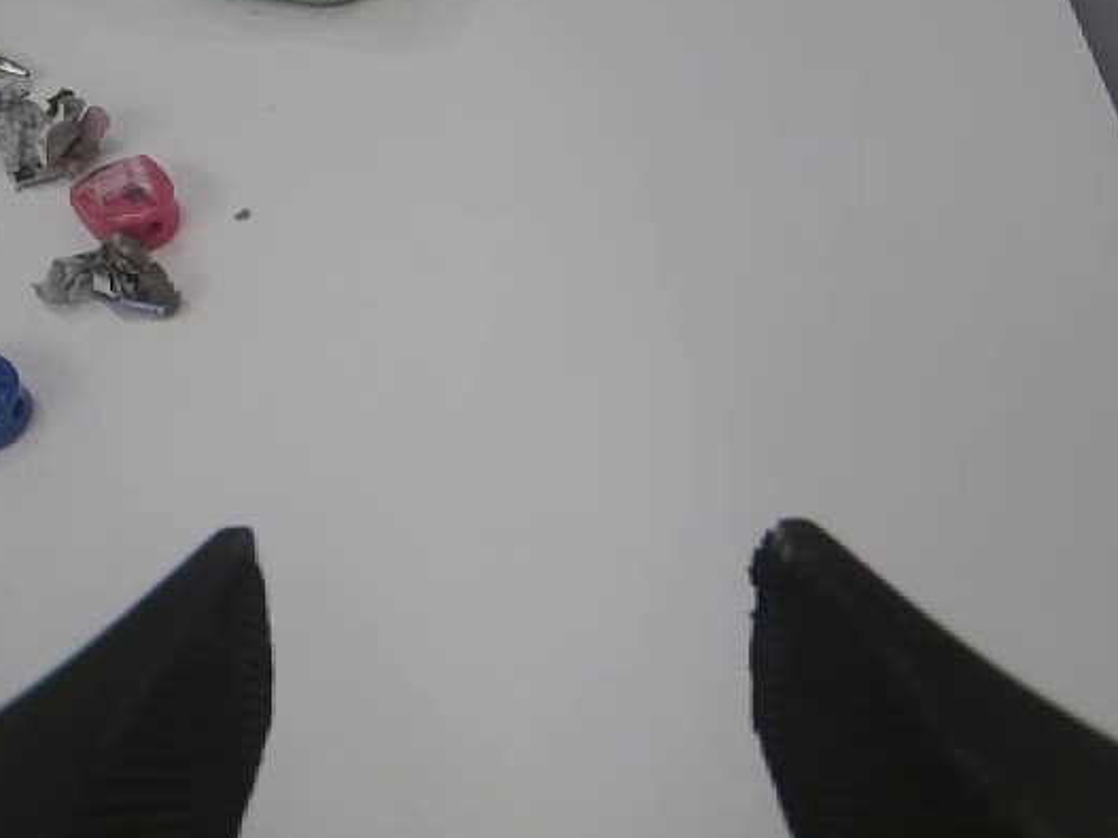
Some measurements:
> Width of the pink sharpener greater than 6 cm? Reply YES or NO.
NO
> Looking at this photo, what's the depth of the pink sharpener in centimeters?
~42.7 cm
